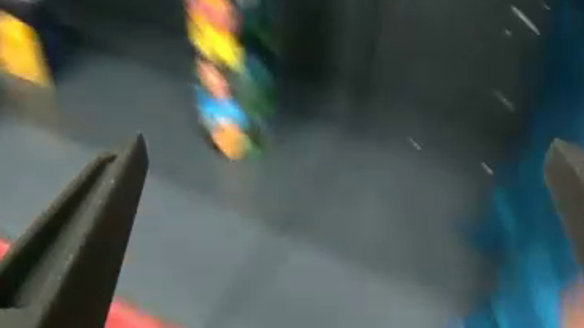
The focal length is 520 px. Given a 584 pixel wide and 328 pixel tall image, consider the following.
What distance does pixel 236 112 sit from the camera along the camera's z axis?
0.483 metres

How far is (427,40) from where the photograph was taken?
474 millimetres

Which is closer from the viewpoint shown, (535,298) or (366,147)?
(535,298)

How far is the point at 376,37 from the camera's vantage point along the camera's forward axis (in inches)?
19.78

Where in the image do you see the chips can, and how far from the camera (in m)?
(228,42), 0.434 m

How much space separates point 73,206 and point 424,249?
1.208 ft

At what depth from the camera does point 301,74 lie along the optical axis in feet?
1.911

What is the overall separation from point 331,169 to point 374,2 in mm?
162

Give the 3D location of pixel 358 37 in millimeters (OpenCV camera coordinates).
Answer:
(67, -125, 514)

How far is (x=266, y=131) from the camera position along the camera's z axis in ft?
1.806

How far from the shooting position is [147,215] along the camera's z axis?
1.502 feet

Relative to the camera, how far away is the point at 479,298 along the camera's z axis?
1.279ft

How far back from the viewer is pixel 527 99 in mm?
447

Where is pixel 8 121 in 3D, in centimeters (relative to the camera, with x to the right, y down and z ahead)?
(-29.4, -4.4, 55.5)

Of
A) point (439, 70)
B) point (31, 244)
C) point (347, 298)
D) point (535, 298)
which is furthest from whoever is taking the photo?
point (439, 70)

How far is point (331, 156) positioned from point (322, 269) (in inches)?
5.58

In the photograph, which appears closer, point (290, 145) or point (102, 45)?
point (290, 145)

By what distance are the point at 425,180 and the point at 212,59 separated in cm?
22.6
